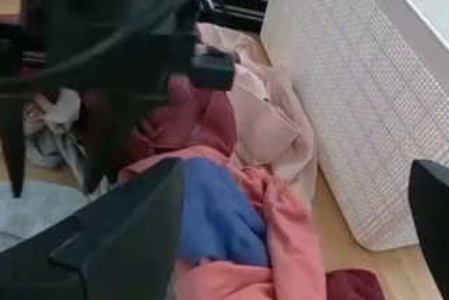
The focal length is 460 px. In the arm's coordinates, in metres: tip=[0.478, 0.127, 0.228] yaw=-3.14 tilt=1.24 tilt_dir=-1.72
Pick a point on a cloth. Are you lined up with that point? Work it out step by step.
Cloth: at (355, 296)
Spot straight below the gripper: below the image
Gap right in the image ≈ 0.157 m
Gap up in the image ≈ 0.094 m
Image right, in the arm's axes = (cos(yaw), sin(yaw)) = (cos(-3.14), sin(-3.14)) = (-1.000, -0.002)
Image up, in the arm's axes = (-sin(yaw), cos(yaw)) = (0.002, -1.000)
Move = gap right × image right + gap up × image up = 0.157 × (-1.000, -0.002) + 0.094 × (0.002, -1.000) = (-0.157, -0.094) m
New position = tip + move = (0.478, 0.127) + (-0.157, -0.094) = (0.321, 0.033) m
Distance to move = √((-0.157)² + (-0.094)²) = 0.183 m
Lined up (within 0.02 m)? 0.183 ≥ 0.02, so no
